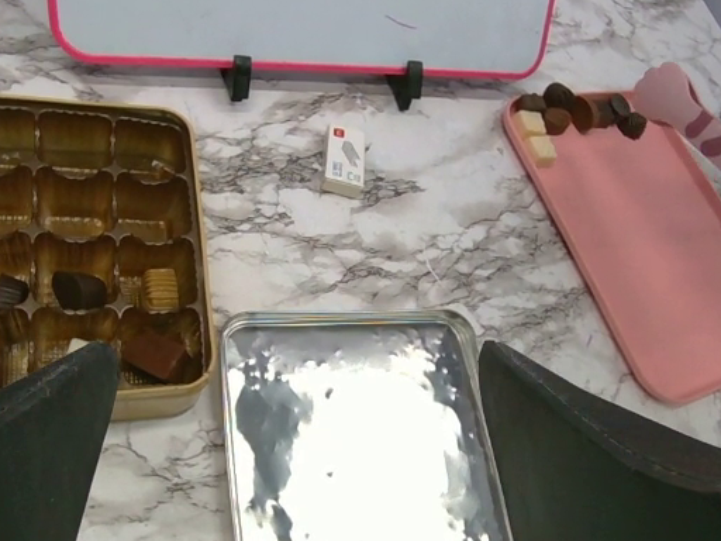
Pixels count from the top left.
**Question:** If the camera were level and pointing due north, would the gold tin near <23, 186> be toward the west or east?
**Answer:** west

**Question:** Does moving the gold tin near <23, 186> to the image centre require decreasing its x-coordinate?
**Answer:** no

